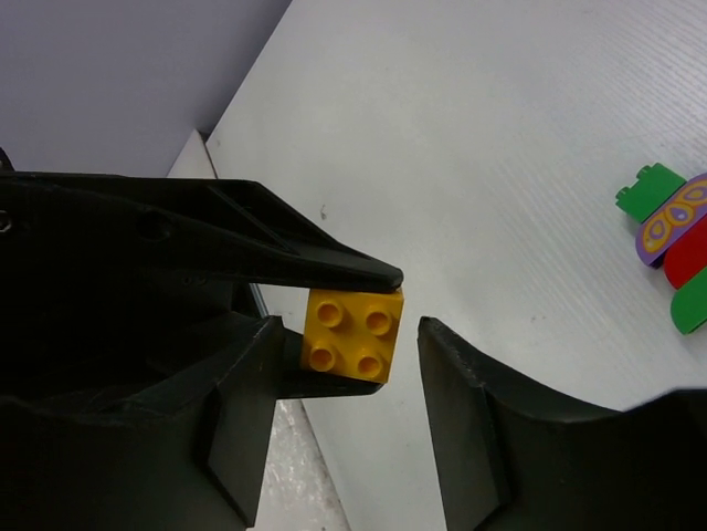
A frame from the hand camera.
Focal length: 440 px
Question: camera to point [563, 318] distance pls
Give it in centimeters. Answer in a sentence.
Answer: The range from the camera to point [563, 318] is 30.3 centimeters.

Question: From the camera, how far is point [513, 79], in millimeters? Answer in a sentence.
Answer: Along the camera's viewing axis, point [513, 79] is 346 millimeters out.

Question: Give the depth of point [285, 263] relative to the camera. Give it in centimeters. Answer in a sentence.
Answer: In this image, the depth of point [285, 263] is roughly 13.6 centimeters.

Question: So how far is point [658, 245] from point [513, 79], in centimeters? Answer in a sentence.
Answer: Between point [658, 245] and point [513, 79], the distance is 17.7 centimeters.

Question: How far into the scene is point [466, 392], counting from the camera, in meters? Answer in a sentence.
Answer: The camera is separated from point [466, 392] by 0.084 meters.

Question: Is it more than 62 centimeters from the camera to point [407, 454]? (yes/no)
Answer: no

